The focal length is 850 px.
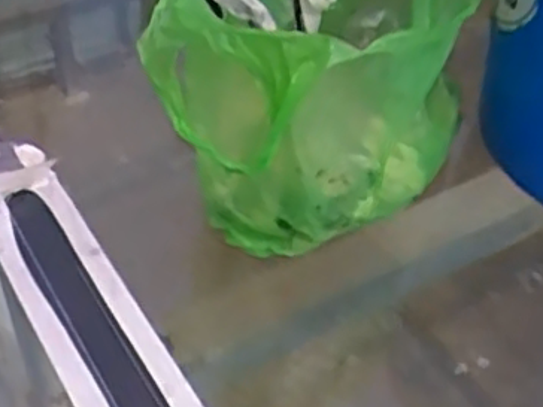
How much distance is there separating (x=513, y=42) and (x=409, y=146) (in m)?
0.119

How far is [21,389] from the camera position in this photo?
0.985 m

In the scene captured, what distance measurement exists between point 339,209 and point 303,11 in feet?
0.716

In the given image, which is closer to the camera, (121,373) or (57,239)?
(121,373)

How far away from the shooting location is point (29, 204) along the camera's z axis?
0.723 m

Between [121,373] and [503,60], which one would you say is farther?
[503,60]

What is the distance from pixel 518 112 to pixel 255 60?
0.946 feet

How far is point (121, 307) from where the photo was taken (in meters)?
0.647

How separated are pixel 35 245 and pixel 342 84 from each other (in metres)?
0.291

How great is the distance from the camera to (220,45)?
1.788 ft

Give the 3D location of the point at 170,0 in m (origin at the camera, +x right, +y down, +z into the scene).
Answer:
(-0.075, -0.150, 0.629)

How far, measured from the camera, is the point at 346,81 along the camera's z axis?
566 millimetres

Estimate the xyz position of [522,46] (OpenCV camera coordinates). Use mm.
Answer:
(199, -124, 669)

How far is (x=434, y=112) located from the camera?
740mm

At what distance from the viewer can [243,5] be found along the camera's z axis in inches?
27.34

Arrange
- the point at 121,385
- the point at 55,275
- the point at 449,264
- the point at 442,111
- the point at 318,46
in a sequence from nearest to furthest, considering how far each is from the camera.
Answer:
the point at 318,46 → the point at 121,385 → the point at 55,275 → the point at 442,111 → the point at 449,264

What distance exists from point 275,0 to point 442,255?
2.813 ft

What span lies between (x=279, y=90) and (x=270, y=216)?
13.5cm

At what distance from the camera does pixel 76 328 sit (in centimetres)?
62.8

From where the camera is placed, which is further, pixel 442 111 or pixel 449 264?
pixel 449 264

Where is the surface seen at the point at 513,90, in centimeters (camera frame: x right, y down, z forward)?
(20.6, -9.6, 71.9)

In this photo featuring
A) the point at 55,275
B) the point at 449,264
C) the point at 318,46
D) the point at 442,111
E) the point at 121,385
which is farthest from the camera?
the point at 449,264

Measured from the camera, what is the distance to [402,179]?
0.663 meters
